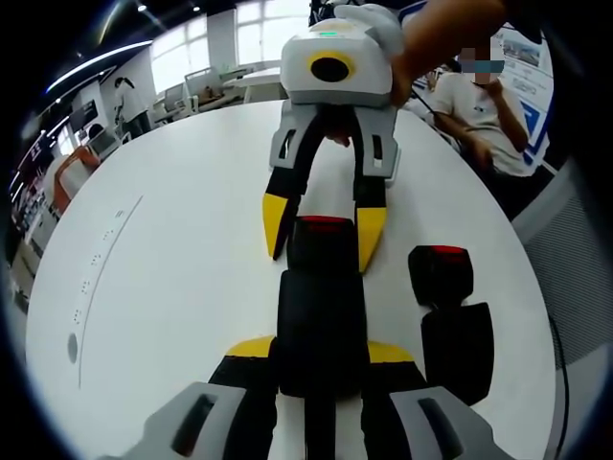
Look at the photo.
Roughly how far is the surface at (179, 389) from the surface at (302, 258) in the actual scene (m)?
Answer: approximately 0.131 m
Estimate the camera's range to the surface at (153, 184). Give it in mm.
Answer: approximately 228 mm
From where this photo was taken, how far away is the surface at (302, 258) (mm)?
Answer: approximately 138 mm
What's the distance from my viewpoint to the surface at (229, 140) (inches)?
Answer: approximately 11.9 in
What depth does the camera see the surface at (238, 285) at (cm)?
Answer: approximately 14.3 cm
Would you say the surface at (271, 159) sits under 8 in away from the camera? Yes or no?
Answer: yes
